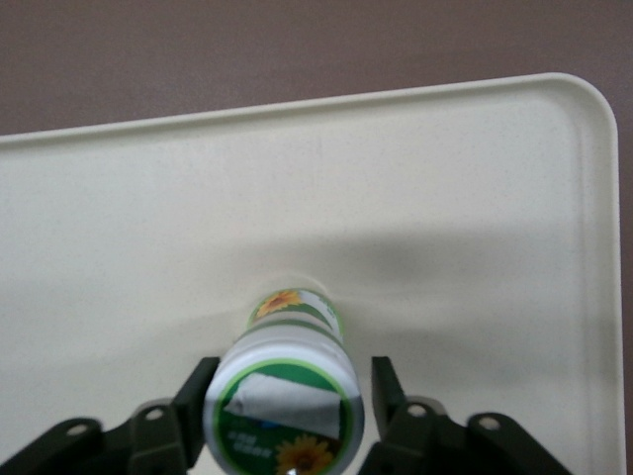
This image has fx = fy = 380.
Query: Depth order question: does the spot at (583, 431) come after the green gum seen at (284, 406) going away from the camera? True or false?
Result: True.
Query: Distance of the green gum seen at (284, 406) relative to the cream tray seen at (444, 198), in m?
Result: About 0.134 m.
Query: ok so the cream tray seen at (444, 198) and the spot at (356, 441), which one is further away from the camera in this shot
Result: The cream tray seen at (444, 198).
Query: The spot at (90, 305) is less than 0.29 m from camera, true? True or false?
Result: True.
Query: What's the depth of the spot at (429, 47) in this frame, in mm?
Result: About 195 mm.
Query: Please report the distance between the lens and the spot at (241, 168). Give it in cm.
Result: About 19.8 cm.
